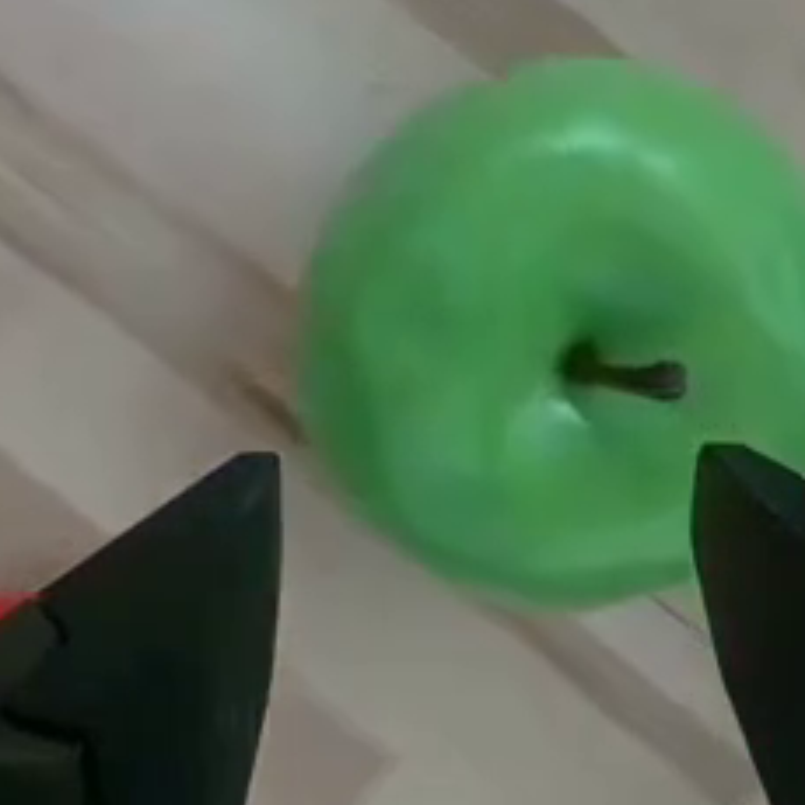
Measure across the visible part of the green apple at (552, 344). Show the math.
Real span ≈ 7.2 cm
Edges: (363, 508), (779, 149)
Span in the image = √((779 − 363)² + (508 − 149)²) = 549 px
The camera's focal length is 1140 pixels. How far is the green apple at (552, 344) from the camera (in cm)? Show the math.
Depth = focal length × real span ÷ span in the image = 1140 × 7.2 ÷ 549 = 15.0 cm
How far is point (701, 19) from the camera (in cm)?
20.4
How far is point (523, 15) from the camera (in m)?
0.205
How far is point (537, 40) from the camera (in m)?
0.205
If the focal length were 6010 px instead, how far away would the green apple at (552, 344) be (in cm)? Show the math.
Depth = focal length × real span ÷ span in the image = 6010 × 7.2 ÷ 549 = 78.8 cm
